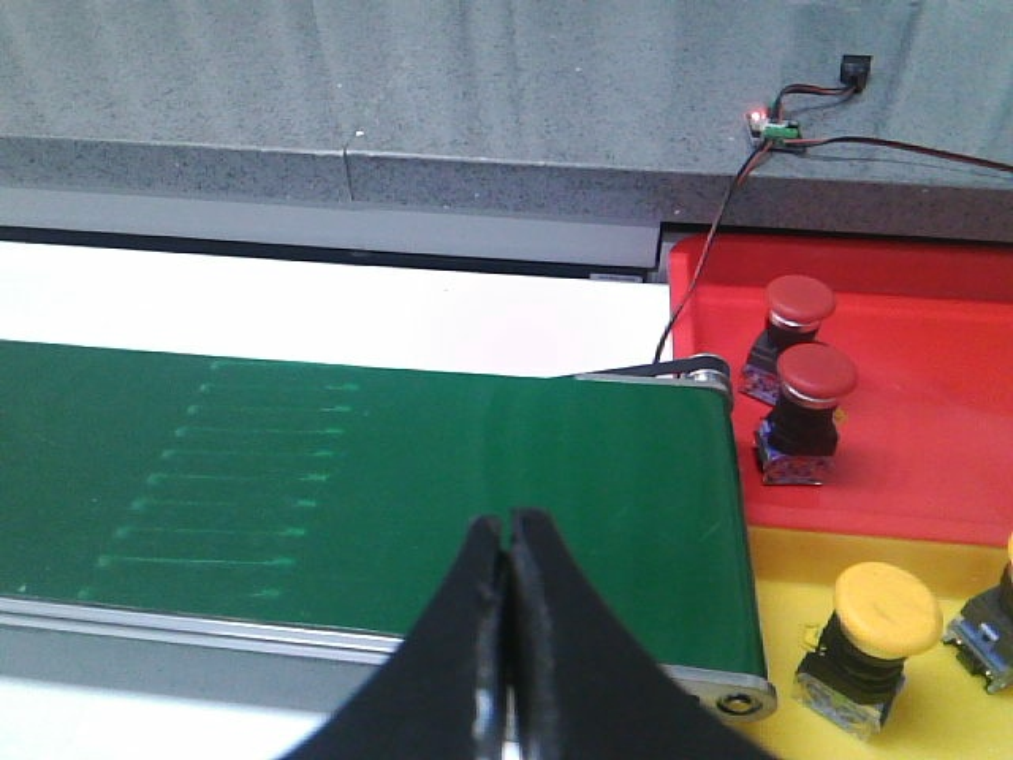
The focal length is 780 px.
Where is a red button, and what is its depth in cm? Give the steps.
Pixel: (800, 300)
Opposite edges: (768, 300), (834, 300)
Apparent size = 834 - 768 = 66 px
Real size: about 3.5 cm
Distance = focal length * real size / apparent size = 780 * 3.5 / 66 = 41.4 cm
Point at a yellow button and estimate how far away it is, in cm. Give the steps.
Pixel: (888, 613)
Opposite edges: (836, 610), (940, 610)
Apparent size = 940 - 836 = 104 px
Real size: about 3.8 cm
Distance = focal length * real size / apparent size = 780 * 3.8 / 104 = 28.5 cm
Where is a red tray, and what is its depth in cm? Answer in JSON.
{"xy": [923, 317], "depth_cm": 53.9}
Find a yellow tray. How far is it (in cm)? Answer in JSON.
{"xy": [944, 716], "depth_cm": 34.0}
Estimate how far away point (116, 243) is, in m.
0.63
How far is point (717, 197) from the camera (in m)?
0.52
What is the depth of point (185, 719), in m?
0.35
